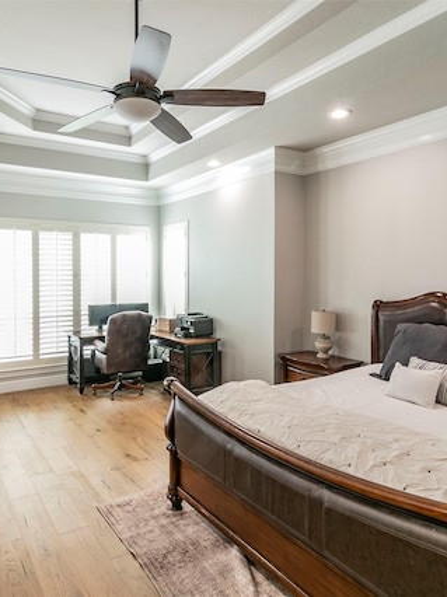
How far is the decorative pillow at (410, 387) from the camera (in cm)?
271.5
